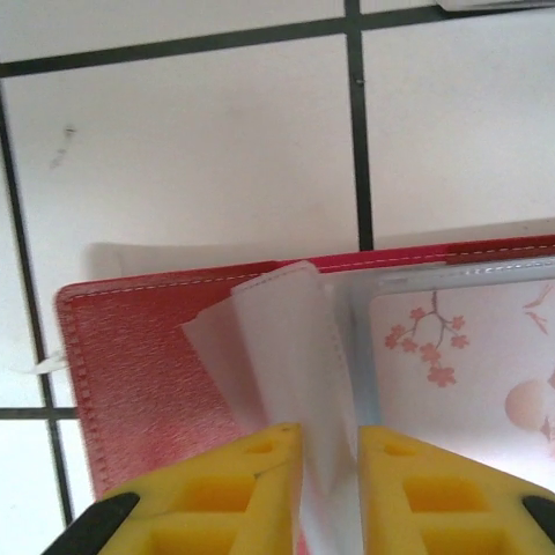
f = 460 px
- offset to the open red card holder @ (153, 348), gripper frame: 4.4 centimeters to the left, 0.6 centimeters up and 2.6 centimeters forward
